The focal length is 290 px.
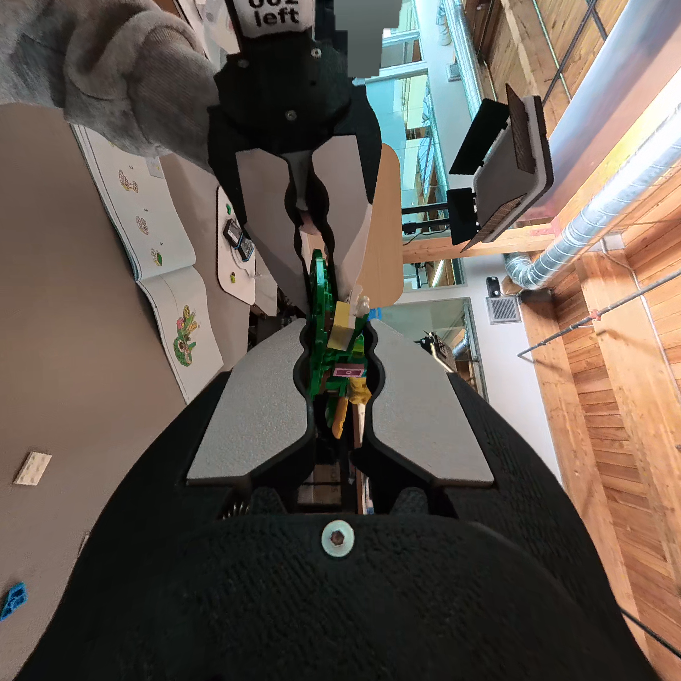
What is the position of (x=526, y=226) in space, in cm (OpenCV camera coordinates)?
(191.7, -117.5, 294.4)

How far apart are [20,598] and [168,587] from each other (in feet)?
1.104

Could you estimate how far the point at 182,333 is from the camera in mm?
441

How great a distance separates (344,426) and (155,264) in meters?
1.647

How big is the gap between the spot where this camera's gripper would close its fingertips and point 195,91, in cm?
18.8

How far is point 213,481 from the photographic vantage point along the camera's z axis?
0.206 feet

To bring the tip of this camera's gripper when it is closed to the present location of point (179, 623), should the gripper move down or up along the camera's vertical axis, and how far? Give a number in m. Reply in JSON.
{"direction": "down", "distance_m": 0.049}

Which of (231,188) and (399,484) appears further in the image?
(231,188)

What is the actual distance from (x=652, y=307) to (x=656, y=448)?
3.942 feet

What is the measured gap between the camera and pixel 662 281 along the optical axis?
1880 mm

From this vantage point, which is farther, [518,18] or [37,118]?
[518,18]

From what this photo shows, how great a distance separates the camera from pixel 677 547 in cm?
209.9

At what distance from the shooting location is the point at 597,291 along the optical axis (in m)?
2.677

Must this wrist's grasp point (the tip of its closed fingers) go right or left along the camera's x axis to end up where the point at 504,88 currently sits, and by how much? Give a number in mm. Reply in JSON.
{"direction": "right", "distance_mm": 2689}

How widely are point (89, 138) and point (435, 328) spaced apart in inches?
171.01

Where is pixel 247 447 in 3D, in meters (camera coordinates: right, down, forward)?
(-0.023, 0.026, 0.070)

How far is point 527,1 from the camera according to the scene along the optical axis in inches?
149.82

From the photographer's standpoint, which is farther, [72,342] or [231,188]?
[72,342]

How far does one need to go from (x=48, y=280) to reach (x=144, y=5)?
0.761ft

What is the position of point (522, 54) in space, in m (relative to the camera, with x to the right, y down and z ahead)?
(2.313, -3.621, 3.622)

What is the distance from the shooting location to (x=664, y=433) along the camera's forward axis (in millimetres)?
2295

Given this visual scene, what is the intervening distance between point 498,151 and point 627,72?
192.5cm

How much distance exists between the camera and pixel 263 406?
0.265 feet

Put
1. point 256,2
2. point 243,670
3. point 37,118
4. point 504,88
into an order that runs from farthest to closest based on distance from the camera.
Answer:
point 504,88 > point 37,118 > point 256,2 > point 243,670

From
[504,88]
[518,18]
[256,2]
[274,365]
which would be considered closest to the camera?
[274,365]

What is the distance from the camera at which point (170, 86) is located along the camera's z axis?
0.185 m

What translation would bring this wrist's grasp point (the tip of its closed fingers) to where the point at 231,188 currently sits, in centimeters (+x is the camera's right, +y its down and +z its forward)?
(-5.6, -7.0, 0.3)
